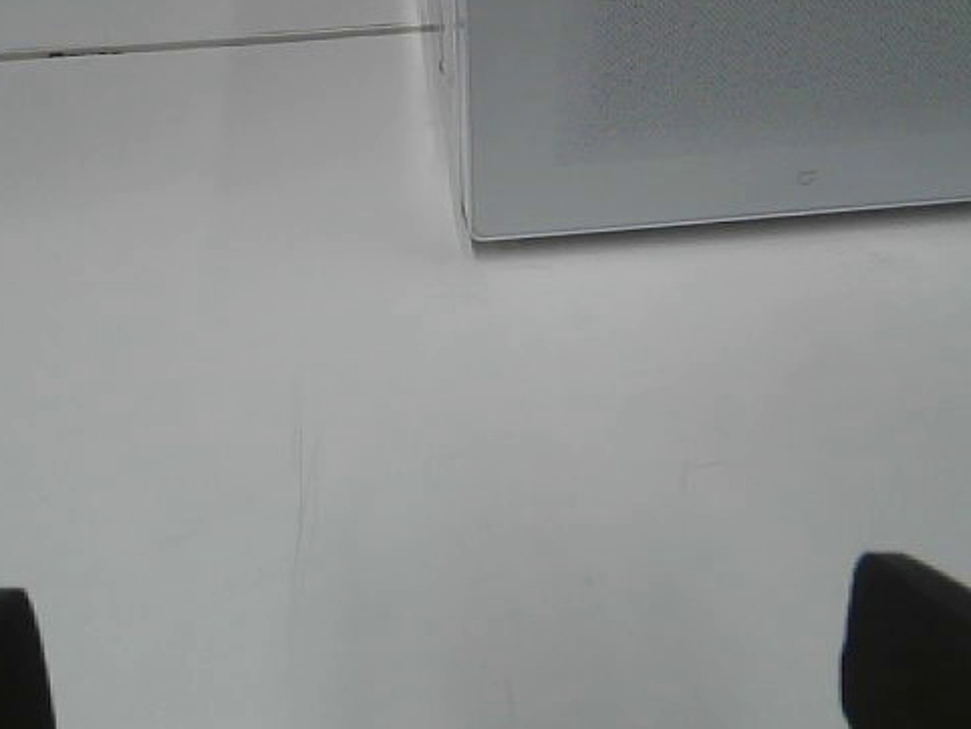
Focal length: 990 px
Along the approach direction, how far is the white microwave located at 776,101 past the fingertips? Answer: 41 cm
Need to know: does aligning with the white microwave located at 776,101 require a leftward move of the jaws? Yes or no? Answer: no
